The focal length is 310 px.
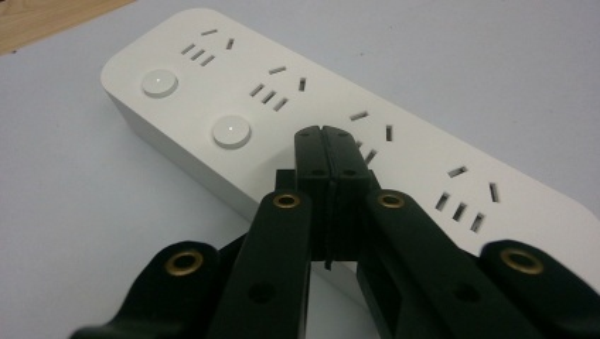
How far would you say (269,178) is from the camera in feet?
0.361

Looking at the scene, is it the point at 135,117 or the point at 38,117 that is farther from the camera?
the point at 38,117

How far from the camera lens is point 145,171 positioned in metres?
0.148

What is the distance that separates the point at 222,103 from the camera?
0.415 feet

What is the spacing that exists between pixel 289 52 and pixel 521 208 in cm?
11.1

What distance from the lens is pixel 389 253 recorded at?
6.4cm

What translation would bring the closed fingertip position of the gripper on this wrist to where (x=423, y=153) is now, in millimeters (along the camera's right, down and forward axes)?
(37, -8, 4)

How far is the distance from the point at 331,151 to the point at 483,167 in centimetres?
6.1

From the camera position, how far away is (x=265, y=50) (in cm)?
14.2

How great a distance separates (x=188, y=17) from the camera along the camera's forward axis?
0.503ft

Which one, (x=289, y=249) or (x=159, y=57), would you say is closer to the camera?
(x=289, y=249)

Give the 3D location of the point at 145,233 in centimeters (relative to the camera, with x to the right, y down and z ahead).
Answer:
(-6.8, 2.8, 13.3)

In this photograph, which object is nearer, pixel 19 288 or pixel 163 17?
pixel 19 288

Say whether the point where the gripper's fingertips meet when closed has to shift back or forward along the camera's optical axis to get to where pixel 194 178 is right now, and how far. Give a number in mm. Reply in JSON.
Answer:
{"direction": "forward", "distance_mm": 32}

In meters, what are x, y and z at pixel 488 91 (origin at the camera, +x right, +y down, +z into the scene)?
(0.108, -0.045, 0.175)

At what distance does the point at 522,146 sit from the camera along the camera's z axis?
157mm

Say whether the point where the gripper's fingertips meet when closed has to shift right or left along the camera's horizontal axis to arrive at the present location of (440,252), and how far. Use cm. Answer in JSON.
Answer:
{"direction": "right", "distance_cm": 1.8}

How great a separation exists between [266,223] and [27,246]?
0.419 ft

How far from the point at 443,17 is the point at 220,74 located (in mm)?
163

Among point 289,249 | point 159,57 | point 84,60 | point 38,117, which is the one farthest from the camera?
point 84,60

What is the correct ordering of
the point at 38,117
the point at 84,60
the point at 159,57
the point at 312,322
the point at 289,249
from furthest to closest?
the point at 84,60 > the point at 38,117 > the point at 159,57 > the point at 312,322 > the point at 289,249

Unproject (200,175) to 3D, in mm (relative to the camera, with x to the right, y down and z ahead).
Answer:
(-43, 3, 131)

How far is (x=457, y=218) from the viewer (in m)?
0.105

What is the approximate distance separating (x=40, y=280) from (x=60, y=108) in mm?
93

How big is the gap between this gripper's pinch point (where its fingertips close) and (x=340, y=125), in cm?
2.3

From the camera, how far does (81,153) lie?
0.153 meters

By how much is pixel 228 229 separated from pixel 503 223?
0.343ft
